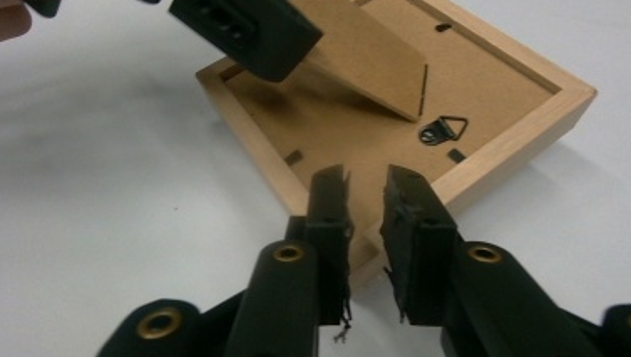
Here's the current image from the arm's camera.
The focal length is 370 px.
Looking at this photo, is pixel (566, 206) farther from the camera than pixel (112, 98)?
No
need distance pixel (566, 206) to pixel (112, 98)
24 centimeters
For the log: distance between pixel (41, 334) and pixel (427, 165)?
15 centimeters
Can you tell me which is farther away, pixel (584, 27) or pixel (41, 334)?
Pixel (584, 27)
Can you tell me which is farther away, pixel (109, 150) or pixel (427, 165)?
Pixel (109, 150)
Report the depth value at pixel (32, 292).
14 centimeters
